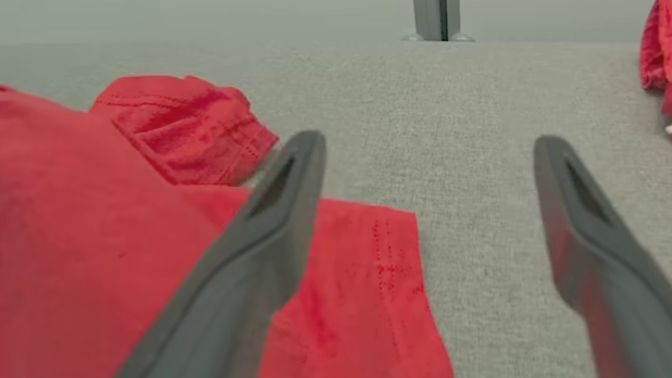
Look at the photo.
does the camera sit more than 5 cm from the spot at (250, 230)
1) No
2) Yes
2
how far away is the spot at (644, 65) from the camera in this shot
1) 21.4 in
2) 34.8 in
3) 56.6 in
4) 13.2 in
4
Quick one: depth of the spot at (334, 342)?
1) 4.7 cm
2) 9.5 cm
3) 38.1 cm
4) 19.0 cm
4
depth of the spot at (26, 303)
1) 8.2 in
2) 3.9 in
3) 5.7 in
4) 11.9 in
1
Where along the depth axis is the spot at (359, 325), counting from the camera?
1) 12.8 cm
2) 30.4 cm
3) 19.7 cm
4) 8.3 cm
3
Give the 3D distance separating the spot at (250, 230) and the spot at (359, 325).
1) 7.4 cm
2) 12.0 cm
2
